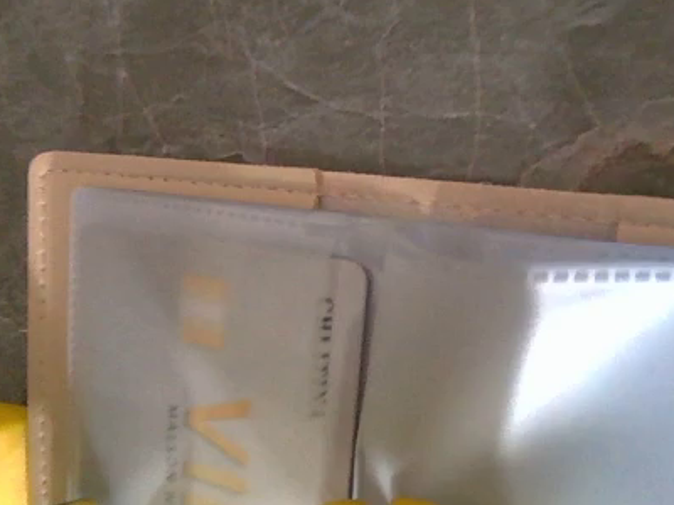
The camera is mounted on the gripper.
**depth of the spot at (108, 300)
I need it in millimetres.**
about 112mm

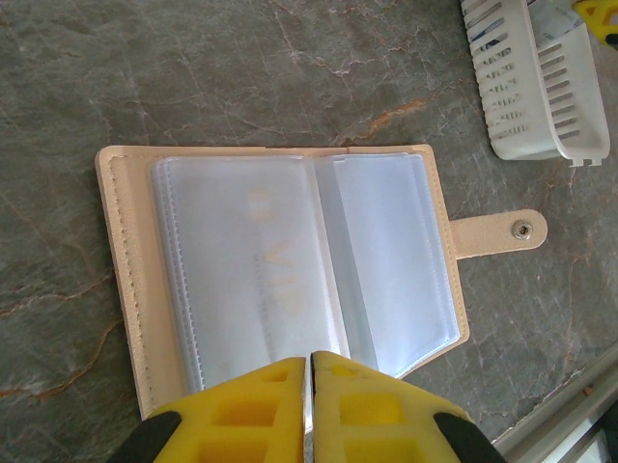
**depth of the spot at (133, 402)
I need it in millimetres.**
about 107mm

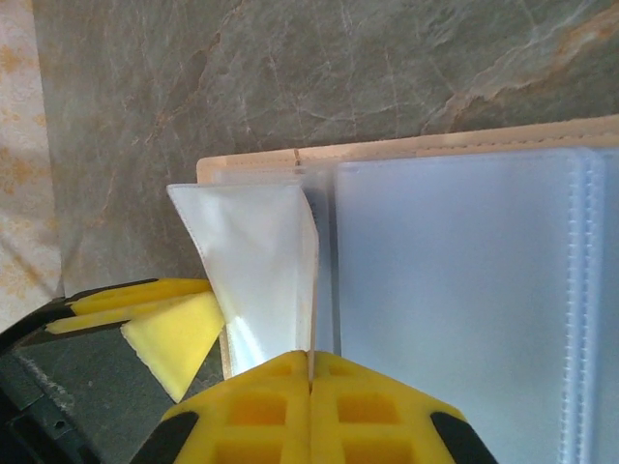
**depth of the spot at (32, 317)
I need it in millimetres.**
about 160mm

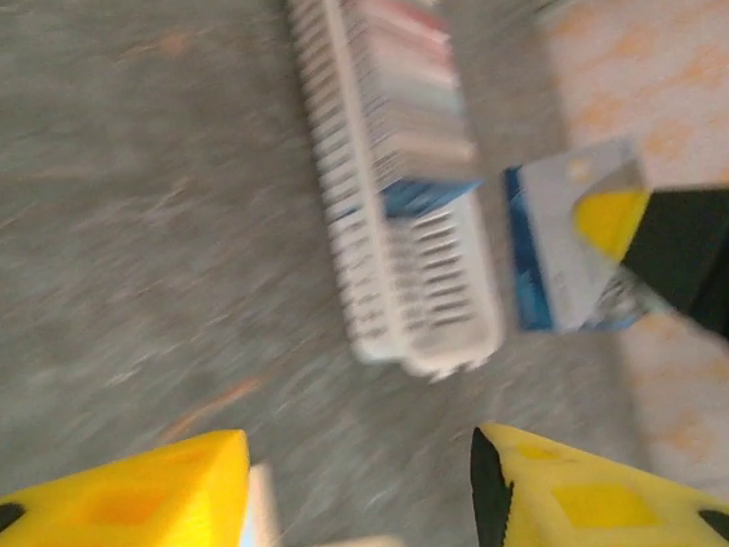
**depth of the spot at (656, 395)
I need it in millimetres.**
about 657mm

